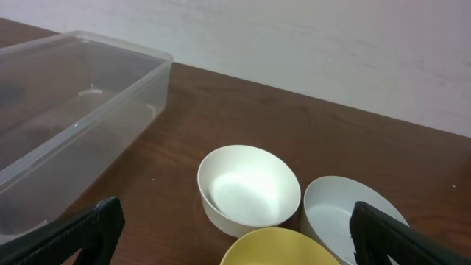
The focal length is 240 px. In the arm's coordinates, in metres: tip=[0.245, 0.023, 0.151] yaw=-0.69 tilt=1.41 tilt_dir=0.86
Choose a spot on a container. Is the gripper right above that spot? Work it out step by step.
Container: pixel (84, 80)
Where the gripper would land: below the picture
Error right in the picture ~ -0.258 m
Error up in the picture ~ 0.343 m
Picture right, in the arm's axes = (cos(yaw), sin(yaw)) = (cos(-0.69), sin(-0.69)) = (0.771, -0.637)
Picture up, in the arm's axes = (-sin(yaw), cos(yaw)) = (0.637, 0.771)
Move = error right * picture right + error up * picture up = -0.258 * (0.771, -0.637) + 0.343 * (0.637, 0.771) = (0.020, 0.429) m
Target = tip + move = (0.245, 0.023) + (0.020, 0.429) = (0.265, 0.452) m
Distance to move = sqrt(0.020**2 + 0.429**2) = 0.429 m
Lined up (within 0.02 m)? 0.429 >= 0.02, so no
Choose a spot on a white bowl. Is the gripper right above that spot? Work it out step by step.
White bowl: pixel (247, 181)
Where the gripper would land: below the picture
Error right in the picture ~ 0.039 m
Error up in the picture ~ 0.173 m
Picture right, in the arm's axes = (cos(yaw), sin(yaw)) = (cos(-0.69), sin(-0.69)) = (0.771, -0.637)
Picture up, in the arm's axes = (-sin(yaw), cos(yaw)) = (0.637, 0.771)
Move = error right * picture right + error up * picture up = 0.039 * (0.771, -0.637) + 0.173 * (0.637, 0.771) = (0.140, 0.109) m
Target = tip + move = (0.245, 0.023) + (0.140, 0.109) = (0.385, 0.132) m
Distance to move = sqrt(0.140**2 + 0.109**2) = 0.177 m
Lined up (within 0.02 m)? 0.177 >= 0.02, so no
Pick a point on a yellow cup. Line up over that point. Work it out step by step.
Yellow cup: pixel (274, 246)
Where the gripper would land: below the picture
Error right in the picture ~ 0.058 m
Error up in the picture ~ 0.073 m
Picture right, in the arm's axes = (cos(yaw), sin(yaw)) = (cos(-0.69), sin(-0.69)) = (0.771, -0.637)
Picture up, in the arm's axes = (-sin(yaw), cos(yaw)) = (0.637, 0.771)
Move = error right * picture right + error up * picture up = 0.058 * (0.771, -0.637) + 0.073 * (0.637, 0.771) = (0.091, 0.019) m
Target = tip + move = (0.245, 0.023) + (0.091, 0.019) = (0.336, 0.042) m
Distance to move = sqrt(0.091**2 + 0.019**2) = 0.093 m
Lined up to begin with (within 0.02 m)? 0.093 >= 0.02, so no
